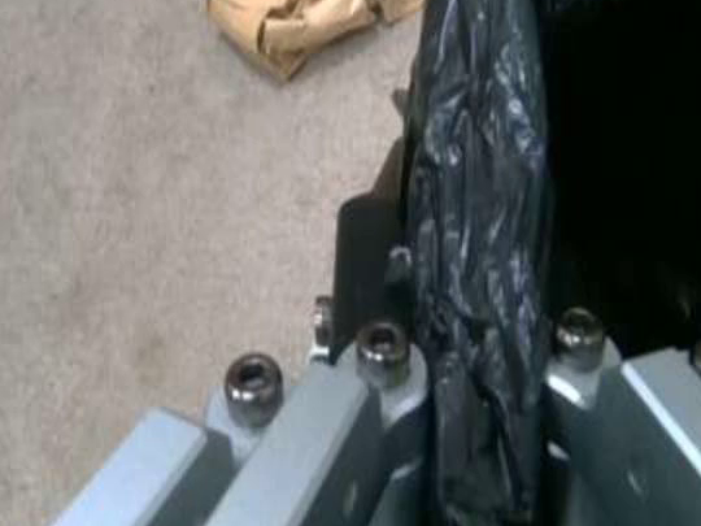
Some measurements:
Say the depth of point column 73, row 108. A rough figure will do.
The depth at point column 73, row 108 is 514 millimeters.
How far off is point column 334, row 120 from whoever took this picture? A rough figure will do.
The range from the camera to point column 334, row 120 is 478 millimeters.
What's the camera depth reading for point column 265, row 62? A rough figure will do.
The z-distance from the camera to point column 265, row 62 is 479 millimeters.
